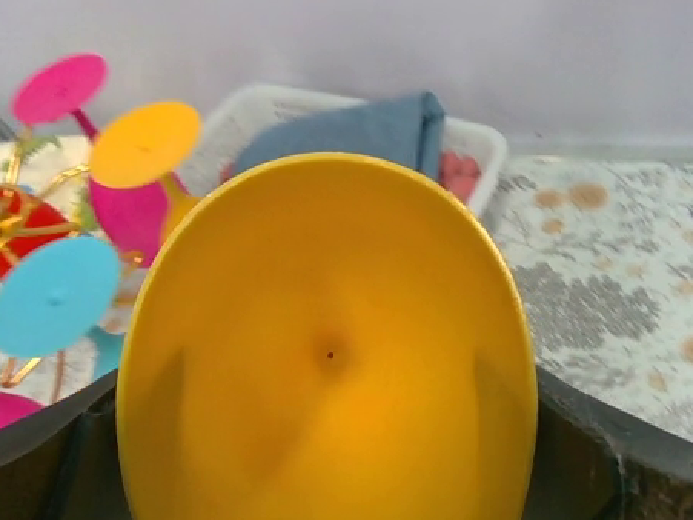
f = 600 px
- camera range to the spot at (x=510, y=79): 665 mm.
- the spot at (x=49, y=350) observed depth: 284 mm.
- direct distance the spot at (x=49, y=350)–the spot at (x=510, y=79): 554 mm.
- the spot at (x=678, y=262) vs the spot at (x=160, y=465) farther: The spot at (x=678, y=262).
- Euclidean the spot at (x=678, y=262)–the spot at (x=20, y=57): 847 mm.
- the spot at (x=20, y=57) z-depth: 815 mm.
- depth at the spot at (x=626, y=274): 586 mm.
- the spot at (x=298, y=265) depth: 127 mm.
